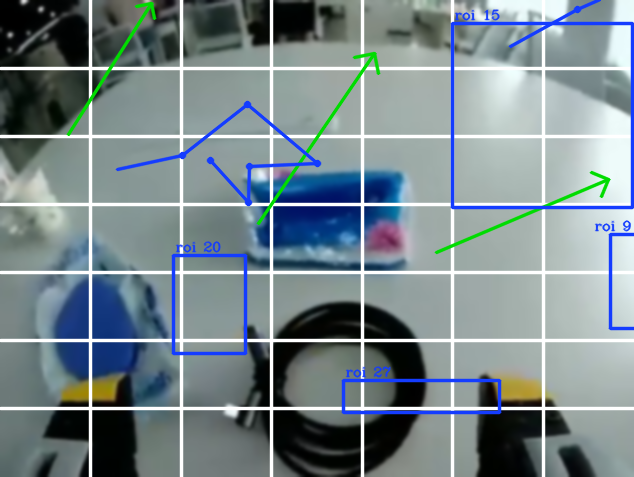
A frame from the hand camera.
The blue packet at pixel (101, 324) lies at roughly 185 millimetres from the camera.
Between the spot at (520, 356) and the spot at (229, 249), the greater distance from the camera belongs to the spot at (229, 249).
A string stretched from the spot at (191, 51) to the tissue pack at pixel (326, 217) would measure 3692 millimetres.
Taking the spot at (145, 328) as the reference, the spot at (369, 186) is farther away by 46 millimetres.
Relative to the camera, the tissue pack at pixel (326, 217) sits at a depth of 248 millimetres.
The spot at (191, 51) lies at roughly 2810 millimetres from the camera.
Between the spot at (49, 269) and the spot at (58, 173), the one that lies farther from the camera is the spot at (58, 173).
